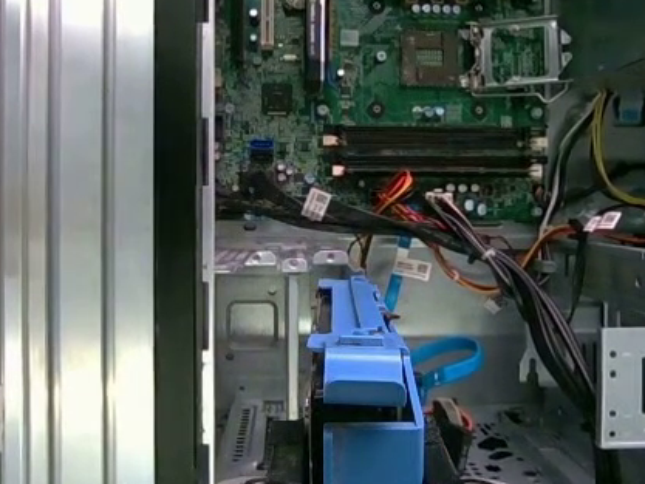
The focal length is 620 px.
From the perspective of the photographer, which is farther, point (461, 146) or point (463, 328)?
point (463, 328)

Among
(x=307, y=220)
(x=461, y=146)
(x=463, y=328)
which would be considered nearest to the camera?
(x=307, y=220)

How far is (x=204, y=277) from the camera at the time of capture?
0.288 meters

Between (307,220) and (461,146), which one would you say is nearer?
(307,220)

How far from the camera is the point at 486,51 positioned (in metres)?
0.432

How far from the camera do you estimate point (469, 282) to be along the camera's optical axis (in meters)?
0.447

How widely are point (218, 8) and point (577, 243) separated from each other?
0.951ft

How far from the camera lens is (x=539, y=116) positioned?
1.450 ft

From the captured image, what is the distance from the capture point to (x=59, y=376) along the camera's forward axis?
17.85 inches

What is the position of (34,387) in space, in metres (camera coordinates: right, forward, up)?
(-0.209, 0.450, -0.106)

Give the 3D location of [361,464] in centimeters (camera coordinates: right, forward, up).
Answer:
(0.8, 13.0, -4.6)

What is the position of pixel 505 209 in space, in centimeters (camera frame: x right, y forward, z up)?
(13.3, 44.8, 2.4)

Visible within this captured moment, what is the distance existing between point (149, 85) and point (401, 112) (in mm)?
185

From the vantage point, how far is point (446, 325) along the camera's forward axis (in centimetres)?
46.6

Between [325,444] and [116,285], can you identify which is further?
[116,285]

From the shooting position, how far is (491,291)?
1.501 feet

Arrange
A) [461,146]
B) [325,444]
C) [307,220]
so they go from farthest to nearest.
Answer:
[461,146] > [307,220] > [325,444]

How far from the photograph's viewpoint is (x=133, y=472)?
18.01 inches

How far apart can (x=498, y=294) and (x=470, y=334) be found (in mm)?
37

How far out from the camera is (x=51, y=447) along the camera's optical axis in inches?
17.95

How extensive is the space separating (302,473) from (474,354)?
0.206 metres

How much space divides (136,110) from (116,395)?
0.684 feet

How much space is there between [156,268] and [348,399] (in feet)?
0.553
